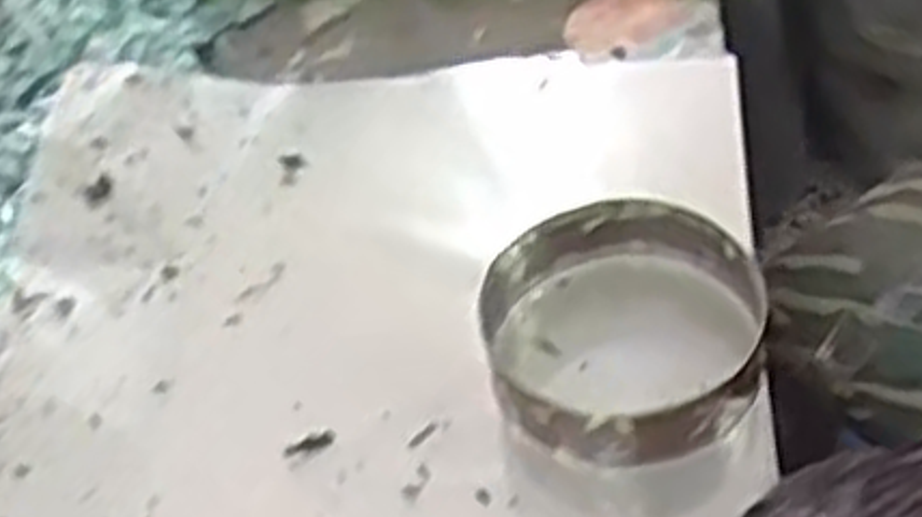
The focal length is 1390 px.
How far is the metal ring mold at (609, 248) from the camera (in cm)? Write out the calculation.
Edges: (478, 323), (766, 323)
Physical span ≈ 18.4 cm
Apparent span = 766 - 478 = 288 px
Depth = focal length * physical span / apparent span = 1390 * 18.4 / 288 = 88.8 cm
